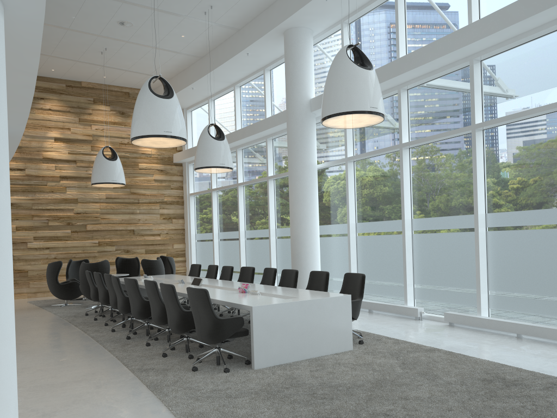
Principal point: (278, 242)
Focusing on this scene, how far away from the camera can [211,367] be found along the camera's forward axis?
18.8 ft

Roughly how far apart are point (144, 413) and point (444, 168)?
6.36m

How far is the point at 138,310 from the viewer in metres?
7.51

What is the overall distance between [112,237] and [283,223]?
625 centimetres

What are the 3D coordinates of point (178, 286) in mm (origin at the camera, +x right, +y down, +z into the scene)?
(-1736, 767, 8390)

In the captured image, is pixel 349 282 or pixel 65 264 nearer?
pixel 349 282

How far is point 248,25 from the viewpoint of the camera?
37.8ft

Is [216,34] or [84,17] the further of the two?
[216,34]

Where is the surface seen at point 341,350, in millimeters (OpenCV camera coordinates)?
(821, 1395, 6247)

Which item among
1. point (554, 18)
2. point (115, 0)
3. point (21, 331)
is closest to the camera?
point (554, 18)

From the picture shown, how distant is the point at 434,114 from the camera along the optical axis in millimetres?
8451

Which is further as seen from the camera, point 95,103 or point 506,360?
point 95,103

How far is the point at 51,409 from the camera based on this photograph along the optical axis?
14.6 feet

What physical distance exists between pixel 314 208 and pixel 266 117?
3.60m

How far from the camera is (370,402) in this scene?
4317 mm

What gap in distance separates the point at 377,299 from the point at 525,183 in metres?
3.82

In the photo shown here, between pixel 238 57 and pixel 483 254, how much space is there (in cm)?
796

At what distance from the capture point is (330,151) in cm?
1101

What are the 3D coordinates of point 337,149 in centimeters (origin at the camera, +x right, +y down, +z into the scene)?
(132, -208, 1080)

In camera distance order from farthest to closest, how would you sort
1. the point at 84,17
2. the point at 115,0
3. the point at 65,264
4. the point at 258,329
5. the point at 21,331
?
the point at 65,264, the point at 84,17, the point at 115,0, the point at 21,331, the point at 258,329

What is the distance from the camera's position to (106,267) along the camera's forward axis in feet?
37.6

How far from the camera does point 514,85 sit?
712 cm

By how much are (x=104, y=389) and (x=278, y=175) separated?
8.40m
